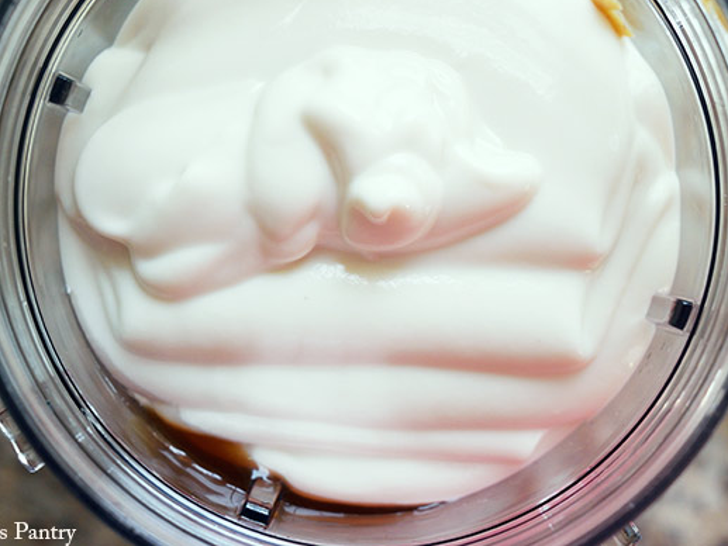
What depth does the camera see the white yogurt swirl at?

roughly 0.173 m

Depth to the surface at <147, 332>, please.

roughly 0.185 m

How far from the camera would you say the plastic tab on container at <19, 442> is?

roughly 0.205 m

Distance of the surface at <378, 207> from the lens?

roughly 0.172 m

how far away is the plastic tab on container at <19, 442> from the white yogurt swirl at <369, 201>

roughly 0.069 m

